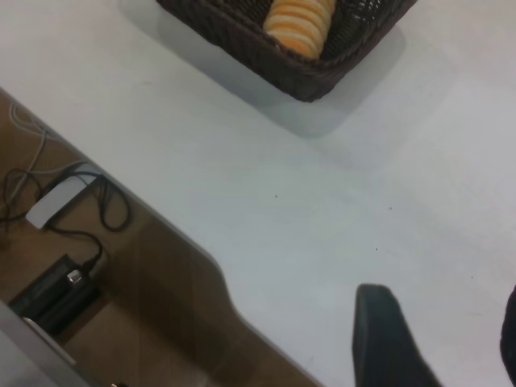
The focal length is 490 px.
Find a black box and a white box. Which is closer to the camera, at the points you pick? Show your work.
Black box: at (57, 294), depth ~ 116.4 cm
White box: at (57, 201), depth ~ 133.5 cm
Comparison: 116.4 < 133.5
Answer: black box
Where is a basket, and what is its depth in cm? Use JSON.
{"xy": [241, 36], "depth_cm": 44.3}
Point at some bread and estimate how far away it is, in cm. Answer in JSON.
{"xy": [300, 24], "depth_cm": 48.0}
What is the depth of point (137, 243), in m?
1.301
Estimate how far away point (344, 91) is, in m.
0.522
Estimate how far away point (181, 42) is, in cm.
53.8
